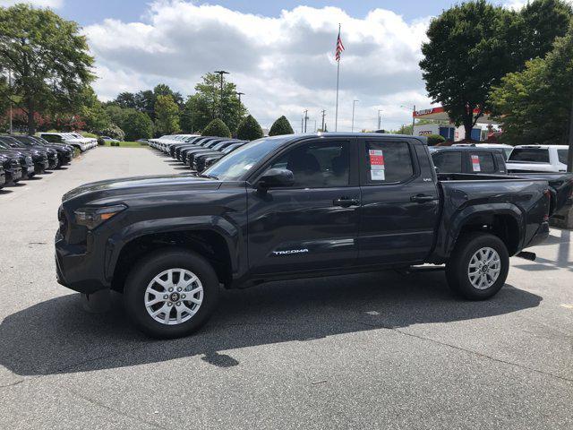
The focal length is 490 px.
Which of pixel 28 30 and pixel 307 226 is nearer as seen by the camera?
pixel 307 226

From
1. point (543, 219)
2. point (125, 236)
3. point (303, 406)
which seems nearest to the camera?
point (303, 406)

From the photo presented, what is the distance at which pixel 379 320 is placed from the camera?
16.1 feet

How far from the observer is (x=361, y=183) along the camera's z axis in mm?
4969

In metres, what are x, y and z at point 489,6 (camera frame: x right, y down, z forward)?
(17.22, -17.67, 41.59)

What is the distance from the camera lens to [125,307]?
4156 millimetres

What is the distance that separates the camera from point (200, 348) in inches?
162

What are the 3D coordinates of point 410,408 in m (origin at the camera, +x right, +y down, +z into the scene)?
(0.82, 1.28, 3.25)

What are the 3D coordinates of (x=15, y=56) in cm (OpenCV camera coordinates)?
(-1954, -1140, 3534)

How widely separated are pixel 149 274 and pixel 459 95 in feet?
139

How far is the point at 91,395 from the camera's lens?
3.31 metres

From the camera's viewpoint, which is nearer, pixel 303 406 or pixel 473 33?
pixel 303 406

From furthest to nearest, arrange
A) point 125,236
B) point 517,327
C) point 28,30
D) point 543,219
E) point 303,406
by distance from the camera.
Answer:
point 28,30
point 543,219
point 517,327
point 125,236
point 303,406

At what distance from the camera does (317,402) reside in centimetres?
330

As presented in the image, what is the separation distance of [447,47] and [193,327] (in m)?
42.8

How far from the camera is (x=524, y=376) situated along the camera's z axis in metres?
3.75

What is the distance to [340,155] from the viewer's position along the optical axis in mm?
4973

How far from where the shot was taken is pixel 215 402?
10.7ft

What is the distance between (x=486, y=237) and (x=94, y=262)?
13.5 ft

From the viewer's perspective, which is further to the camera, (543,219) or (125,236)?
(543,219)

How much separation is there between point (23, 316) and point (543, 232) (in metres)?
5.84

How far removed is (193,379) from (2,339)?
5.97 feet

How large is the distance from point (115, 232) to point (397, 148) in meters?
3.03
